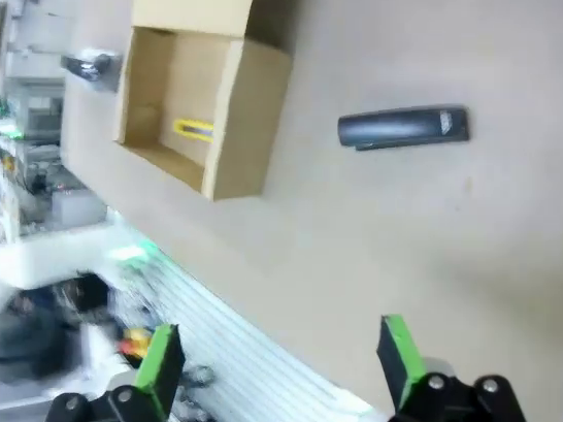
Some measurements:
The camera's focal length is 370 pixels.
**Question:** Which is the closer of the two, the surface at (103, 58) or the surface at (398, 170)?
**Answer:** the surface at (398, 170)

**Question:** How far back from the lens is the surface at (535, 172)?
**Answer:** 27.3 centimeters

**Question:** In this picture, how far from the camera is the surface at (419, 386)?
**Answer:** 9.4 centimeters

**Question:** What's the depth of the surface at (197, 174) in this frame?
**Answer:** 48.9 centimeters

**Question:** Between the surface at (375, 199) and the surface at (35, 24), what's closest to the camera?
**Answer:** the surface at (375, 199)

**Question:** Based on this photo, what's the distance between the surface at (197, 174) and the surface at (35, 24)?
**Answer:** 463.0 centimeters

